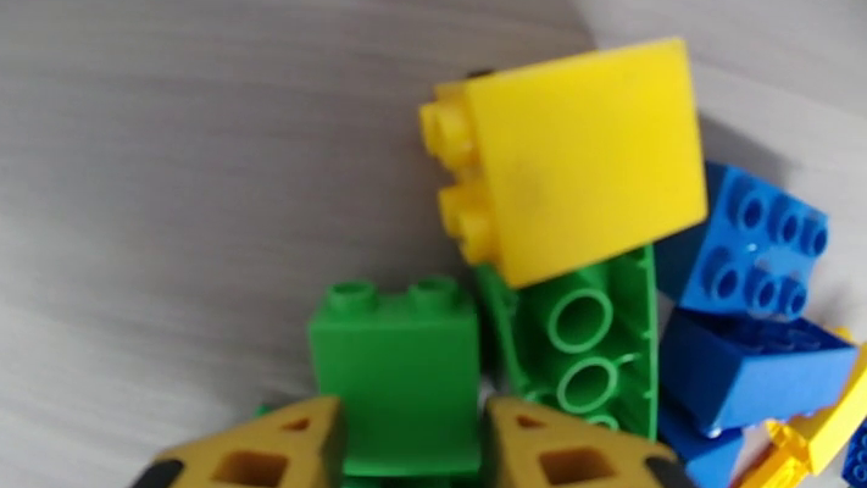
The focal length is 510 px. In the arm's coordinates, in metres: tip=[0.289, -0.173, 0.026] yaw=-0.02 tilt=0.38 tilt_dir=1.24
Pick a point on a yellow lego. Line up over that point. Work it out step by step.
Yellow lego: at (570, 154)
Where the gripper would land: (415, 420)
Error right in the picture ≈ 0.021 m
Error up in the picture ≈ 0.052 m
Picture right, in the arm's axes = (cos(yaw), sin(yaw)) = (cos(-0.02), sin(-0.02)) = (1.000, -0.020)
Picture up, in the arm's axes = (-sin(yaw), cos(yaw)) = (0.020, 1.000)
Move = error right * picture right + error up * picture up = 0.021 * (1.000, -0.020) + 0.052 * (0.020, 1.000) = (0.022, 0.052) m
Target = tip + move = (0.289, -0.173) + (0.022, 0.052) = (0.311, -0.121) m
Length of the move = sqrt(0.022^2 + 0.052^2) = 0.056 m
Already lined up (within 0.02 m)? 0.056 >= 0.02, so no
